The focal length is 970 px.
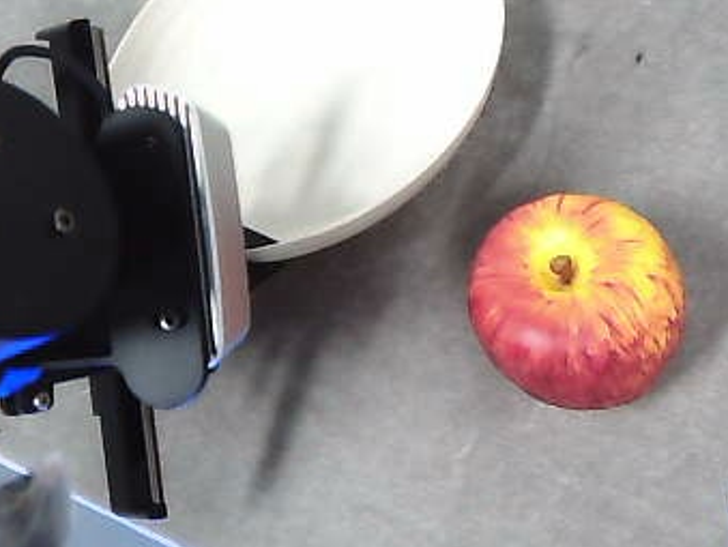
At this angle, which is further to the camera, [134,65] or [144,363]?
[134,65]

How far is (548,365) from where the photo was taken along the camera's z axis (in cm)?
30.1

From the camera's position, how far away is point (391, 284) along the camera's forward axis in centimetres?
40.3

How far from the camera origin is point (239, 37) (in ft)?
1.604

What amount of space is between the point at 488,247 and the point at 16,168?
15.4cm

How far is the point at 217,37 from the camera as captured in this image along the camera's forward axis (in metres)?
0.490

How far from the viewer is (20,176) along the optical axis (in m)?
0.226

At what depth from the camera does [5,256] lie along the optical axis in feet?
0.717

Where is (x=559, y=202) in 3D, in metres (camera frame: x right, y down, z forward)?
(0.065, -0.023, 0.318)

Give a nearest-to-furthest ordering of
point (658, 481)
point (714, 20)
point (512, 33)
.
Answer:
point (658, 481) → point (714, 20) → point (512, 33)

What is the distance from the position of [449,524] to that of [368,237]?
0.421 feet

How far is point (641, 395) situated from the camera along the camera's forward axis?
321 millimetres

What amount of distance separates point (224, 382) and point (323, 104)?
13.7cm

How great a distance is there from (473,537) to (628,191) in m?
0.146

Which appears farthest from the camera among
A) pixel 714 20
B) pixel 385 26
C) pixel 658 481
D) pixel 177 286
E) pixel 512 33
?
pixel 385 26

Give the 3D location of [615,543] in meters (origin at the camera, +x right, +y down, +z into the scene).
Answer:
(0.087, 0.094, 0.329)

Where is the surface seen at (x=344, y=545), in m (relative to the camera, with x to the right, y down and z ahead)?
(-0.007, 0.104, 0.367)

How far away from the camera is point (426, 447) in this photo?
370 mm

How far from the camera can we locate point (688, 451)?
0.331m

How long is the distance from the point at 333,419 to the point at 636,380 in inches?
5.19

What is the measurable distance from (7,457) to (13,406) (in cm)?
13.3

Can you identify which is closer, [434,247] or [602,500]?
[602,500]

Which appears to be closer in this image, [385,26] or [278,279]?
[278,279]
